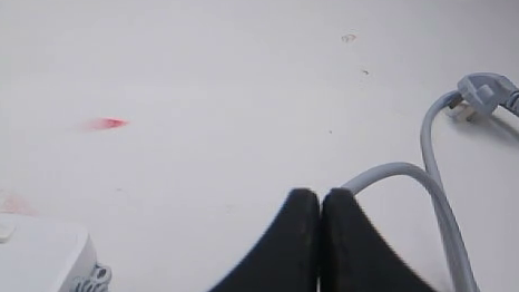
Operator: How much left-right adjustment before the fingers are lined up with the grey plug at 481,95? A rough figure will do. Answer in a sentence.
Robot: Measured sideways from the fingers, the position of the grey plug at 481,95 is 13 cm to the right.
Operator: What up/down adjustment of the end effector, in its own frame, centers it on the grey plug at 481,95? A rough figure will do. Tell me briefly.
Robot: Move the gripper 7 cm down.
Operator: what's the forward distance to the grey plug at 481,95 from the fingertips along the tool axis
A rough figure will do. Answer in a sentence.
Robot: The fingertips would come level with the grey plug at 481,95 after a forward move of 30 cm.
